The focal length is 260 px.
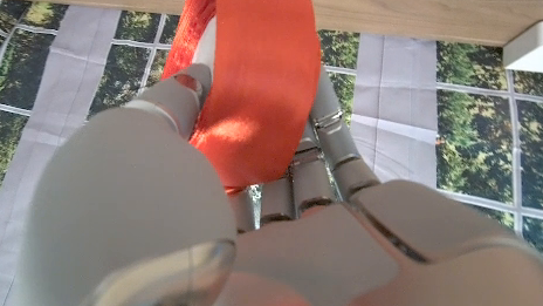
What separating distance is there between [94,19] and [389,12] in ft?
2.185

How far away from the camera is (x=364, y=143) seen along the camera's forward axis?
0.525 meters

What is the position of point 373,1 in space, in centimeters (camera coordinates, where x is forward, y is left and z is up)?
(50.6, -18.0, 25.0)

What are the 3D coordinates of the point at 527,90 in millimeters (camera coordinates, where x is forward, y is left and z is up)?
(567, -470, 106)

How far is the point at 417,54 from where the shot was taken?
0.583 meters

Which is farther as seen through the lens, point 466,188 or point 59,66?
point 59,66

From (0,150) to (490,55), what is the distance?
107.5cm

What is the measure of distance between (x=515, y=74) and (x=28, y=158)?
40.25 inches

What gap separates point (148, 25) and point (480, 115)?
0.716 m

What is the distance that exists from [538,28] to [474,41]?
0.083 metres

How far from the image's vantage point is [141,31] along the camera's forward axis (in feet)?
1.936

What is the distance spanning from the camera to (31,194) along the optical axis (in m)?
0.497

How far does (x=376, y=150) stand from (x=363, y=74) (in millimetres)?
149

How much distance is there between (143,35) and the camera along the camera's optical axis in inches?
23.10

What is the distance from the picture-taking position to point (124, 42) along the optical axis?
0.582 m

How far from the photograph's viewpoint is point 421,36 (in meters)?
0.576

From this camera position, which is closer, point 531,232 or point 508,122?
point 531,232

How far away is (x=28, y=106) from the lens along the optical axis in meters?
0.547

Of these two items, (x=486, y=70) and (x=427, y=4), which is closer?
(x=427, y=4)

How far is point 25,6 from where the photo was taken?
608mm

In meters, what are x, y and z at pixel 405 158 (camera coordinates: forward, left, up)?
(0.519, -0.240, -0.010)
